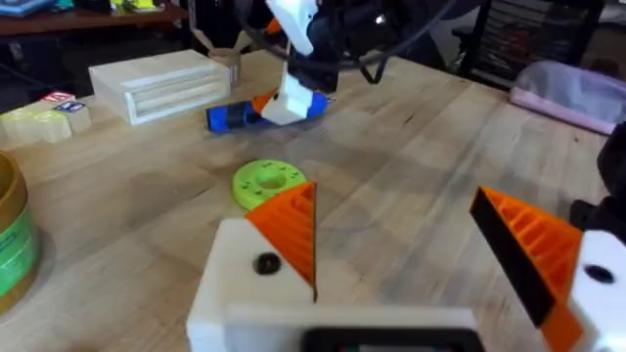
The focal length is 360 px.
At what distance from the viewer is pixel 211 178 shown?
45.8 centimetres

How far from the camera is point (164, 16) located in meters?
1.486

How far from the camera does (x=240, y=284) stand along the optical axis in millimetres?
104

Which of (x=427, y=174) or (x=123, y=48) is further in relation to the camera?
(x=123, y=48)

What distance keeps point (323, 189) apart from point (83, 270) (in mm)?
275

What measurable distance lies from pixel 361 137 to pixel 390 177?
4.41 inches

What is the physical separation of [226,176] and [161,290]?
17.9cm

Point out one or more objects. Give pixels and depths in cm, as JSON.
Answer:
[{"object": "pale wooden block", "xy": [160, 83], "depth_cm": 57.1}, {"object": "blue screwdriver", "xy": [240, 115], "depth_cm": 54.5}, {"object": "cream-beige holder", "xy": [226, 65], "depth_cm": 65.8}, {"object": "lime-green disc", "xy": [268, 183], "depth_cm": 45.2}]

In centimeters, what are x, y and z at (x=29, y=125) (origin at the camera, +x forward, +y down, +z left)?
(46.8, -7.1, 36.9)

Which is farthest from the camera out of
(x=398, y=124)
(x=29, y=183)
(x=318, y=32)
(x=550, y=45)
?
(x=550, y=45)

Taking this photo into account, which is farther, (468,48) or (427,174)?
(468,48)

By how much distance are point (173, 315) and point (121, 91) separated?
36.2cm

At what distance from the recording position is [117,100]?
534 mm

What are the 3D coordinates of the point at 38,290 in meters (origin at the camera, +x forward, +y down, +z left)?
(0.306, 0.096, 0.233)

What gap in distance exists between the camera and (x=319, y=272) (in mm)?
360

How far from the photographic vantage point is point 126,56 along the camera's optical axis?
2707mm

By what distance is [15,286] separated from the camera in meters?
0.281

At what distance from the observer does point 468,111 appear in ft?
2.420
